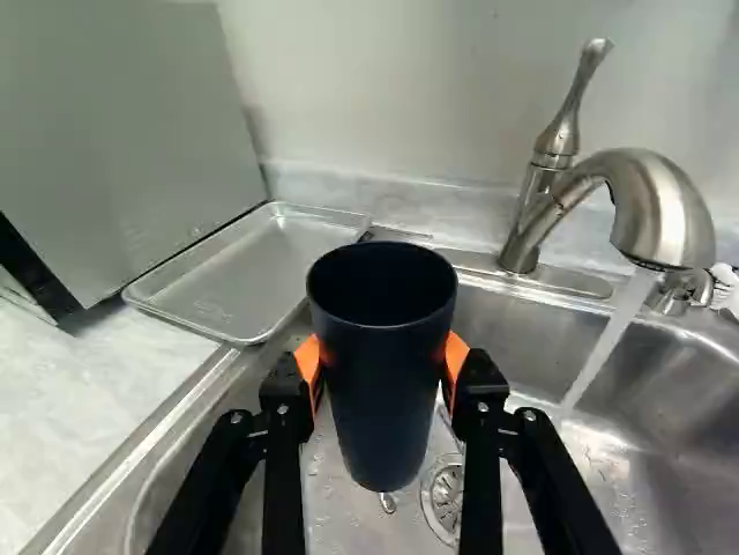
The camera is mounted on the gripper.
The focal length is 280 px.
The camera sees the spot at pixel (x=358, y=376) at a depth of 124 mm.
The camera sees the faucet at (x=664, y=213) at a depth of 155 mm.
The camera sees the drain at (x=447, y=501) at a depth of 381 mm.
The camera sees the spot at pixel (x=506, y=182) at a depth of 447 mm.
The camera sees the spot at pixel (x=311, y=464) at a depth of 402 mm.
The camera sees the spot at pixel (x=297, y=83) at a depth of 464 mm.
